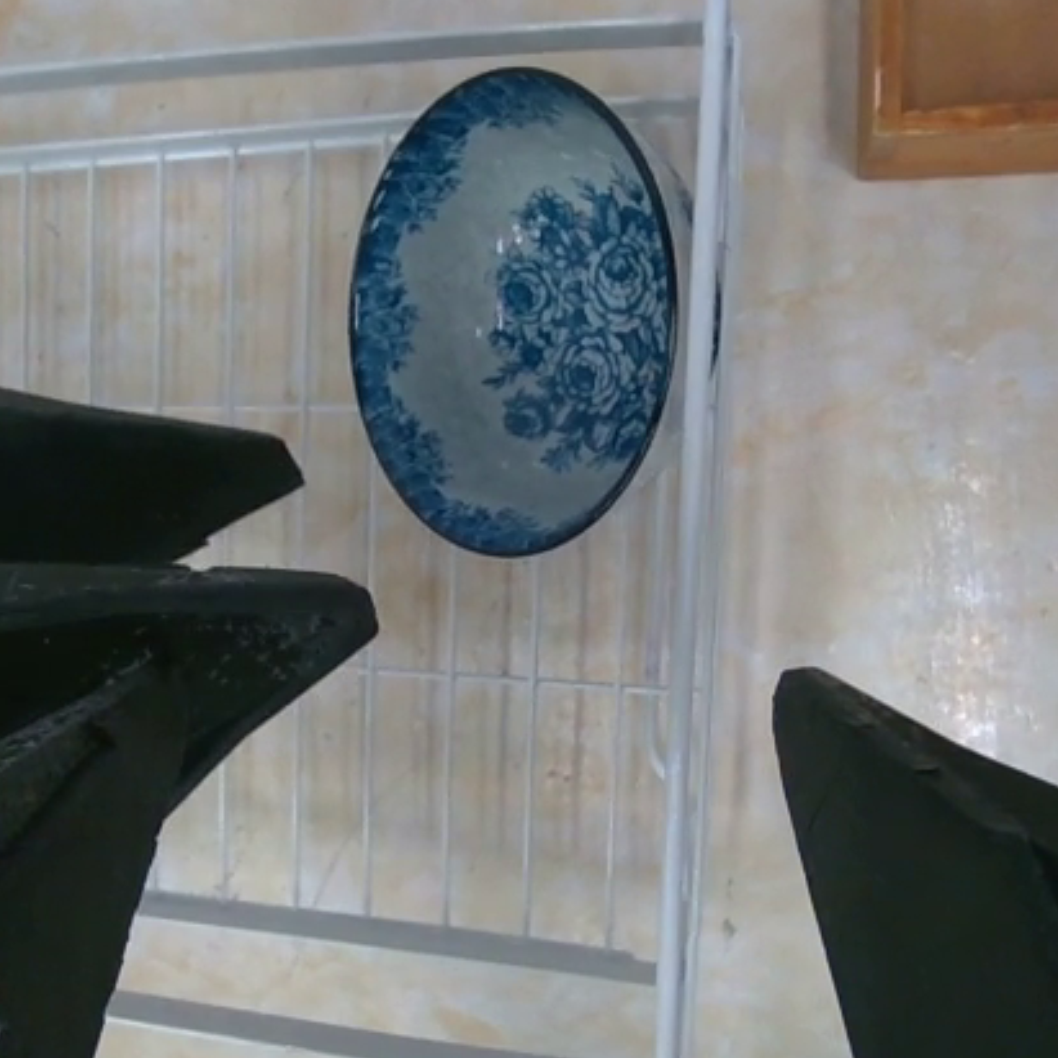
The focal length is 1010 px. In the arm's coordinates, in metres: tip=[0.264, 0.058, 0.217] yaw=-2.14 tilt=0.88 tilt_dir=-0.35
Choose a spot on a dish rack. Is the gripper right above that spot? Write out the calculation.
Dish rack: at (510, 819)
Spot straight below the gripper: (636, 582)
Error right in the picture ≈ -0.045 m
Error up in the picture ≈ -0.088 m
Picture right, in the arm's axes = (cos(yaw), sin(yaw)) = (cos(-2.14), sin(-2.14)) = (-0.539, -0.842)
Picture up, in the arm's axes = (-sin(yaw), cos(yaw)) = (0.842, -0.539)
Move = error right × picture right + error up × picture up = -0.045 × (-0.539, -0.842) + (-0.088) × (0.842, -0.539) = (-0.050, 0.085) m
Goal = tip + move = (0.264, 0.058) + (-0.050, 0.085) = (0.214, 0.143) m
Length of the move = √((-0.050)² + 0.085²) = 0.099 m
Lined up (within 0.02 m)? 0.099 ≥ 0.02, so no
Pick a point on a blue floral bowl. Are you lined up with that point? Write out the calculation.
Blue floral bowl: at (521, 261)
Spot straight below the gripper: (636, 582)
Error right in the picture ≈ -0.025 m
Error up in the picture ≈ 0.095 m
Picture right, in the arm's axes = (cos(yaw), sin(yaw)) = (cos(-2.14), sin(-2.14)) = (-0.539, -0.842)
Picture up, in the arm's axes = (-sin(yaw), cos(yaw)) = (0.842, -0.539)
Move = error right × picture right + error up × picture up = -0.025 × (-0.539, -0.842) + 0.095 × (0.842, -0.539) = (0.093, -0.030) m
Goal = tip + move = (0.264, 0.058) + (0.093, -0.030) = (0.357, 0.028) m
Length of the move = √(0.093² + (-0.030)²) = 0.098 m
Lined up (within 0.02 m)? 0.098 ≥ 0.02, so no
